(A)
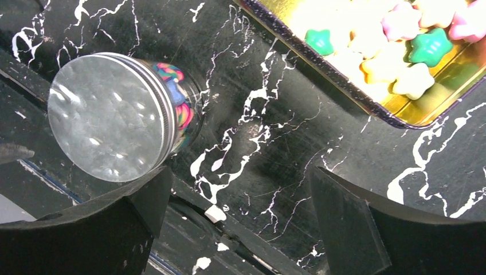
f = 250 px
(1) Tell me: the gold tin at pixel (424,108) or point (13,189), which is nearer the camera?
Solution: gold tin at pixel (424,108)
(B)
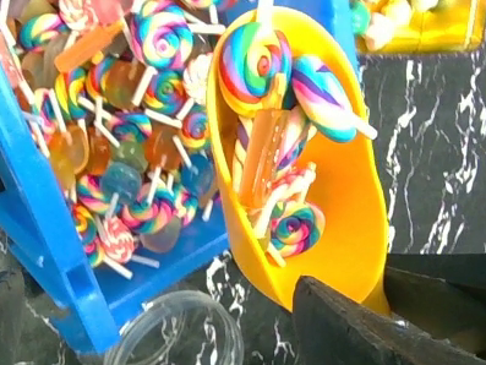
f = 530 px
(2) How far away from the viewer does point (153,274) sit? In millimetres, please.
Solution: 266
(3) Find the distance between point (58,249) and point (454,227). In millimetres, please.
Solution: 456
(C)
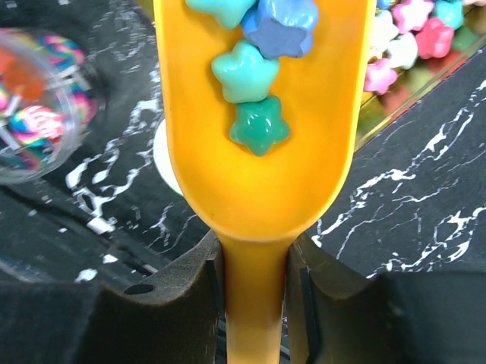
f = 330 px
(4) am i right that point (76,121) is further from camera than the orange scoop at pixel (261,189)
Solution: yes
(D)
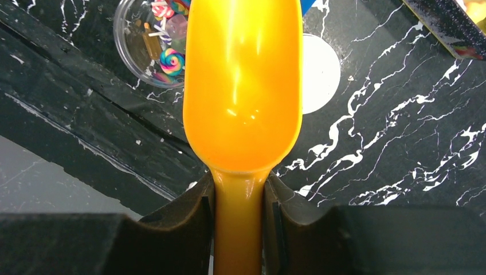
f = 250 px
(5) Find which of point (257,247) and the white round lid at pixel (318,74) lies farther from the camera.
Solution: white round lid at pixel (318,74)
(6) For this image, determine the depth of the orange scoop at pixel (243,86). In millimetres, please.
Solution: 107
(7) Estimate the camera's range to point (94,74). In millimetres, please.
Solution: 275
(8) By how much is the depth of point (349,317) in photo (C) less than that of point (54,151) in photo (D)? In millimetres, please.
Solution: 259
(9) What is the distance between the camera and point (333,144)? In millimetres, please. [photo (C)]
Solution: 108
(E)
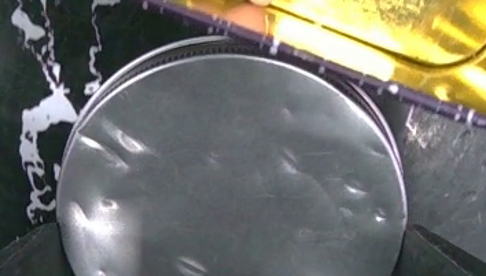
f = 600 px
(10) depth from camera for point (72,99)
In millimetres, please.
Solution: 141
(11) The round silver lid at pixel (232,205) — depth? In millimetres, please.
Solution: 140
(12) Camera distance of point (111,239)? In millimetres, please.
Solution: 143
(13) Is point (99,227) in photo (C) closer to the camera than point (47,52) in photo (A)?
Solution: no
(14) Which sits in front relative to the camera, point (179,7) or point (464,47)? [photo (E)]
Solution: point (179,7)
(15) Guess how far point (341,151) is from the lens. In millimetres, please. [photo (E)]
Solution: 134
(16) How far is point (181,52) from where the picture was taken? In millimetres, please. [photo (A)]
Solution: 205
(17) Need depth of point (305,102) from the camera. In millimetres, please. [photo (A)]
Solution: 196
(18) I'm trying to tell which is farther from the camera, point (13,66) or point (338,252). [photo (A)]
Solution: point (13,66)
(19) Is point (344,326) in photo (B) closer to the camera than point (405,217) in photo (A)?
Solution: no
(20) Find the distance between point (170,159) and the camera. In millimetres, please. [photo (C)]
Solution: 108
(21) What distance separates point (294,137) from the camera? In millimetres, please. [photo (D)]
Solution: 114
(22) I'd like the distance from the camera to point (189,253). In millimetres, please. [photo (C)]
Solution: 102
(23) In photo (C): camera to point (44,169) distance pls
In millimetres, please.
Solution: 203
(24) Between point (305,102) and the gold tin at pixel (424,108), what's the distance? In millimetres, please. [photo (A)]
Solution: 78
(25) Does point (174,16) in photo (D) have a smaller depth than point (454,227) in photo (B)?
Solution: yes
